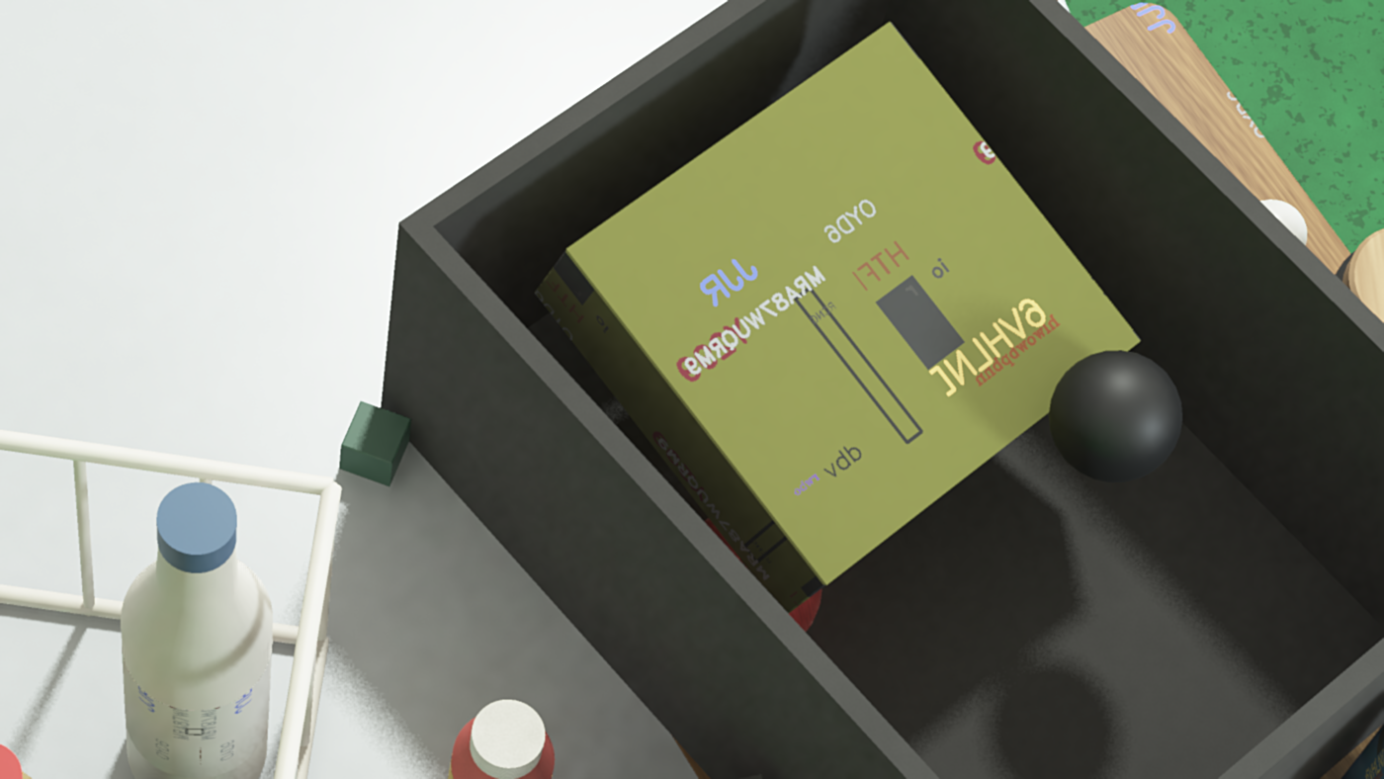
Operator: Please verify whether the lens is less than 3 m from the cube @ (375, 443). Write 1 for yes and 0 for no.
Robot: 1
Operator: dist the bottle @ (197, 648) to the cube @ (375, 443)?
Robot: 0.22 m
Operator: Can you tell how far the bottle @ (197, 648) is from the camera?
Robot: 1.39 m
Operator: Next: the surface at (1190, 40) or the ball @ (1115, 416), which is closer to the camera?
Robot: the ball @ (1115, 416)
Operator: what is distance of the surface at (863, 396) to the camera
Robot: 1.50 m
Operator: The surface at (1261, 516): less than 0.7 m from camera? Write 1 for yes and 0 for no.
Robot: 0
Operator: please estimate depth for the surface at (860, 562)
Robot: 1.61 m
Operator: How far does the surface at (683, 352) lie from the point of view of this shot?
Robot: 1.49 m
